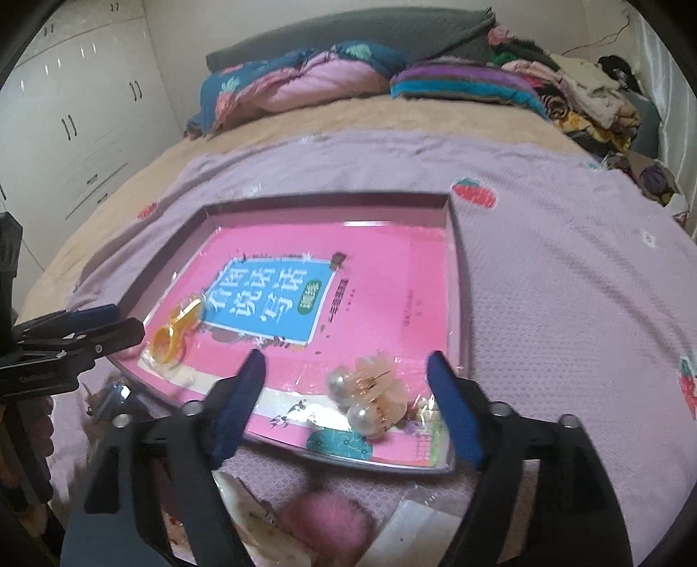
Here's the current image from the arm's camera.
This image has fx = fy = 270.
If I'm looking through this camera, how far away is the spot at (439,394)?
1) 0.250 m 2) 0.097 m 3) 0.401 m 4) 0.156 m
2) 0.097 m
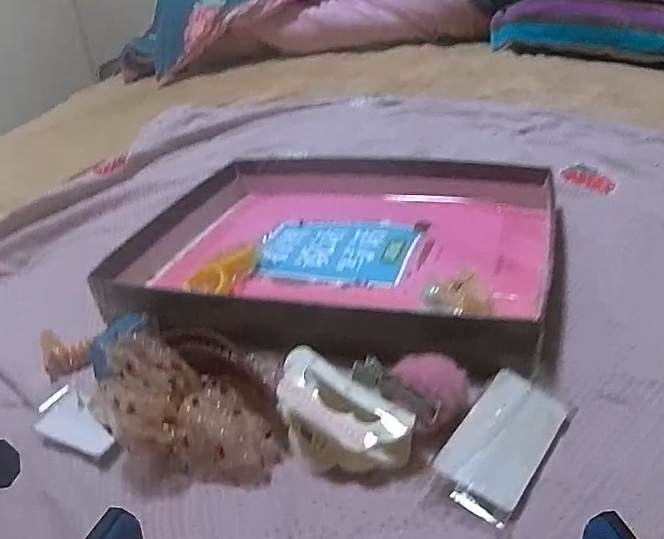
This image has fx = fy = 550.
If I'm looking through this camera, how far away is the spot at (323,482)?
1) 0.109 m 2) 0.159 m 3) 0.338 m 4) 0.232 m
4) 0.232 m
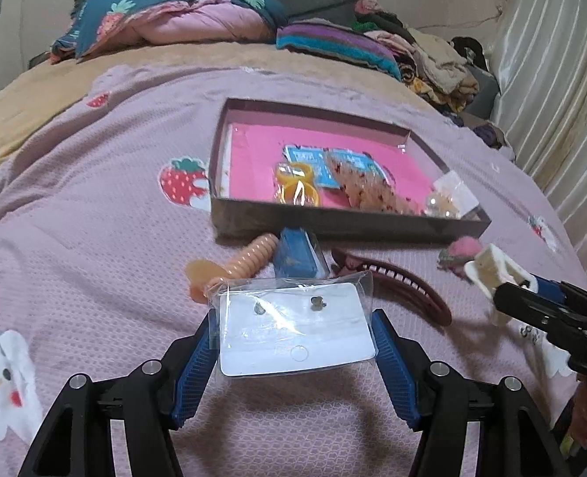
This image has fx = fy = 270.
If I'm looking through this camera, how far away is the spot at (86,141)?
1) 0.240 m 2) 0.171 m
1) 0.240 m
